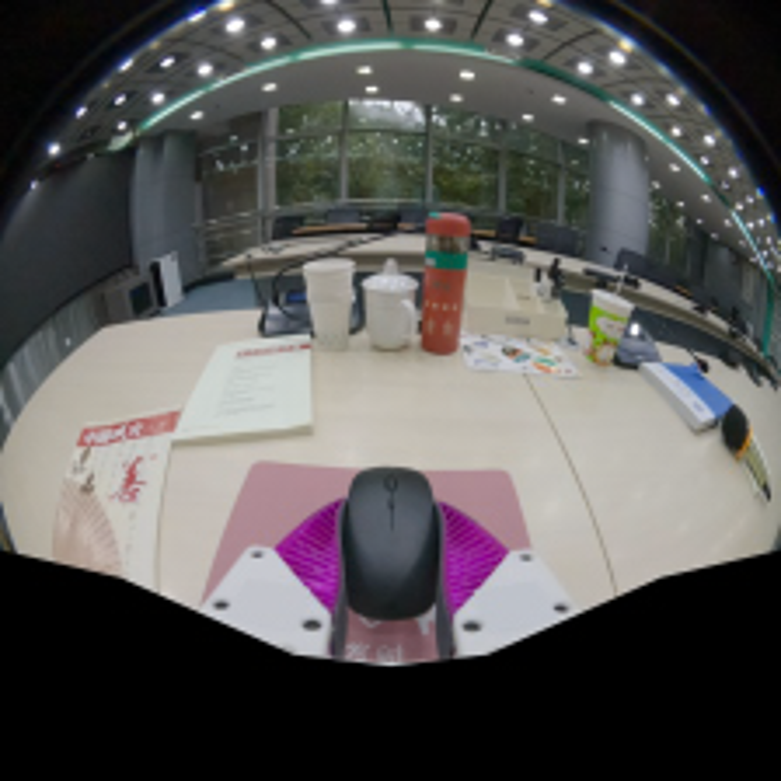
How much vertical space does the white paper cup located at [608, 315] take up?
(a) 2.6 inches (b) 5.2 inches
b
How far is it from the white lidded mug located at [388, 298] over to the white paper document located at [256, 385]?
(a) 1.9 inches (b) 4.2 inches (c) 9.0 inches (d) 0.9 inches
c
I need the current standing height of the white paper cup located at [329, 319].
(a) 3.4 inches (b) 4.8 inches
a
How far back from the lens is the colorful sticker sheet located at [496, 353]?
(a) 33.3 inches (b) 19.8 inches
b
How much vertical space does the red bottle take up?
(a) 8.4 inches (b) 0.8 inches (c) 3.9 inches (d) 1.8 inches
a
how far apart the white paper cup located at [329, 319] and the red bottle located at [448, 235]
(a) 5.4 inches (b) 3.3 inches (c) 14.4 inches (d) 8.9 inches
d
